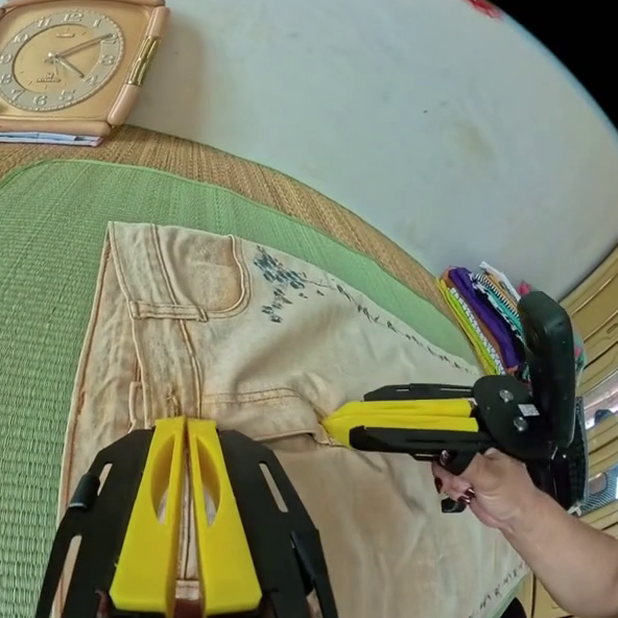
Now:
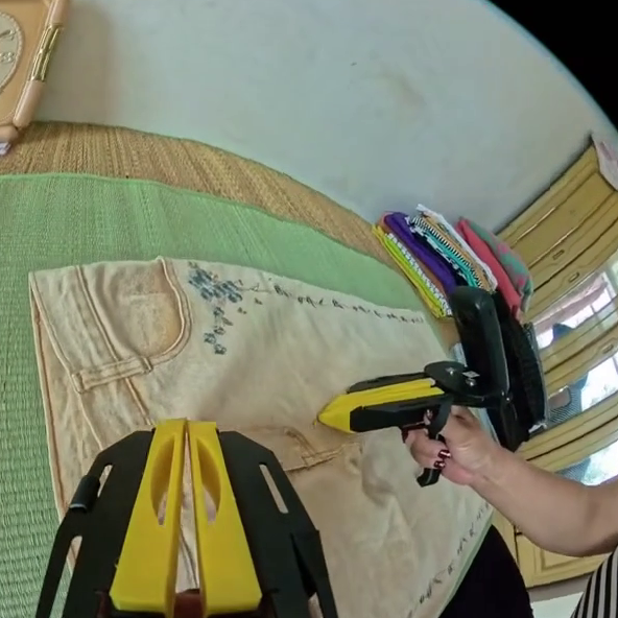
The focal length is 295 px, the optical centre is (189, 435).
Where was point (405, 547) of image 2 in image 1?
[429, 576]
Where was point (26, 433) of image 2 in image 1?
[68, 338]
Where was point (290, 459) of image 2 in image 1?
[323, 438]
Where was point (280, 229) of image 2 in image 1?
[345, 253]
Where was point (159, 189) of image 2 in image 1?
[238, 194]
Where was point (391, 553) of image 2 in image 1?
[415, 577]
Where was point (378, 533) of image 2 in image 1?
[404, 549]
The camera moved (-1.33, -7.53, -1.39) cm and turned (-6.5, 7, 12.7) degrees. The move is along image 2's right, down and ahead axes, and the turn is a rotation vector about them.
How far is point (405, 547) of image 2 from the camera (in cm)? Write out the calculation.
In image 1: (429, 576)
Lens distortion: too large to triangulate
Estimated depth ≈ 30.5 cm
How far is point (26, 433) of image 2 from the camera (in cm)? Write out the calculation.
In image 1: (68, 338)
Lens distortion: too large to triangulate
Estimated depth ≈ 21.4 cm
